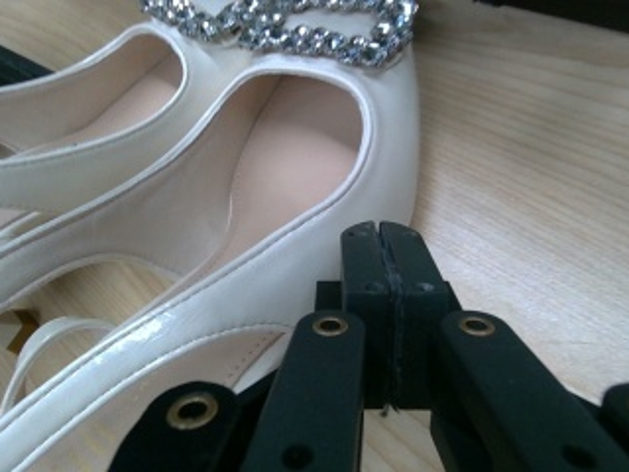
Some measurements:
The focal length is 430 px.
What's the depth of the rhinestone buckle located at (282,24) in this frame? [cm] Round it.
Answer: 16 centimeters
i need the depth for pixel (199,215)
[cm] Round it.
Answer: 17 centimeters
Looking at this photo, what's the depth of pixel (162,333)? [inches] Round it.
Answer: 4 inches
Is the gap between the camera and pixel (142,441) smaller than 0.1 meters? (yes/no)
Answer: Yes
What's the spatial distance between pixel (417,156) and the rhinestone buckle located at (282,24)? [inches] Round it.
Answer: 3 inches
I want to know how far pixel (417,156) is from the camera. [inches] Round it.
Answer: 6 inches
